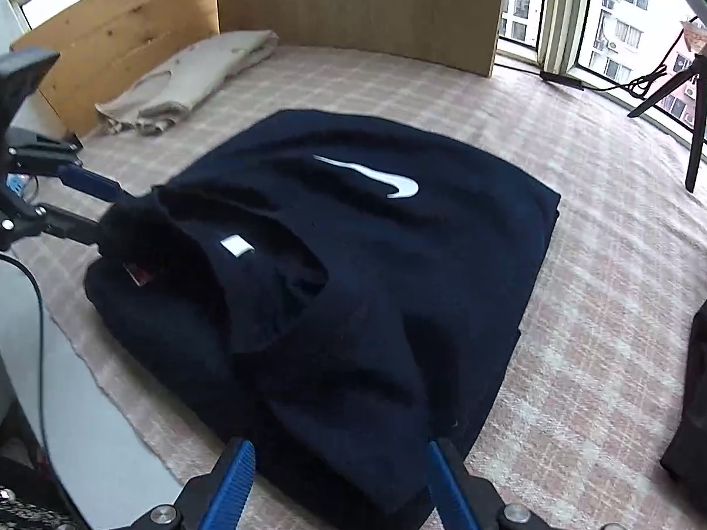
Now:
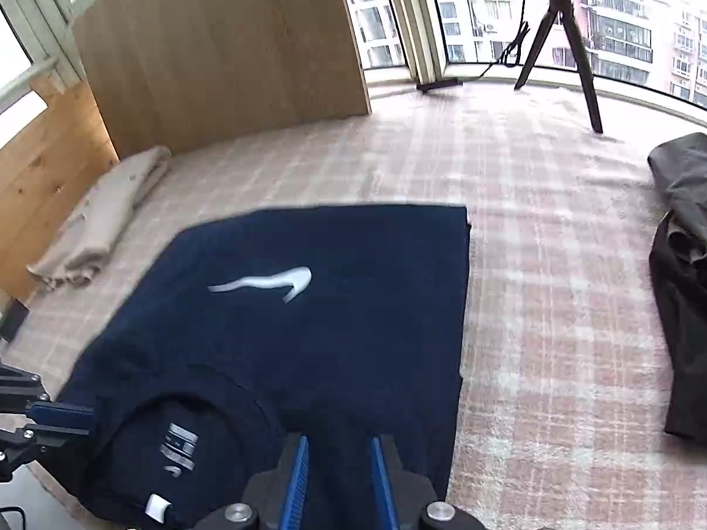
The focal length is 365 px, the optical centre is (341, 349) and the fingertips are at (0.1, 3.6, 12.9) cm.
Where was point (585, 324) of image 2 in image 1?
[626, 342]
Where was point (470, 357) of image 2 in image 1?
[527, 325]
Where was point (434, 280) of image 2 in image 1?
[519, 244]
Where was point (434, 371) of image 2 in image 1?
[501, 322]
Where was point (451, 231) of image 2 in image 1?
[544, 209]
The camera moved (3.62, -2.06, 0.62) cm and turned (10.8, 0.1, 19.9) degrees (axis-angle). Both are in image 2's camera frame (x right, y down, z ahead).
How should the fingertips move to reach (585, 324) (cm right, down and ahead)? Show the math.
In image 1: (626, 342)
Lens distortion: too large to triangulate
Estimated depth ≈ 19.7 cm
Right of the camera ≈ 15.7 cm
Down from the camera ≈ -1.6 cm
Offset = (right, down, depth) - fingertips = (15.7, -1.6, 19.7) - (0.1, 3.6, 12.9) = (15.6, -5.2, 6.8) cm
Would the fingertips close on that exact spot? no
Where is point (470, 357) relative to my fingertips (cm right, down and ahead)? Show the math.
In image 1: (527, 325)
Lens distortion: too large to triangulate
Estimated depth ≈ 21.1 cm
Right of the camera ≈ 7.8 cm
Down from the camera ≈ 0.5 cm
Offset = (right, down, depth) - fingertips = (7.8, 0.5, 21.1) - (0.1, 3.6, 12.9) = (7.7, -3.1, 8.2) cm
Would the fingertips close on that exact spot? no
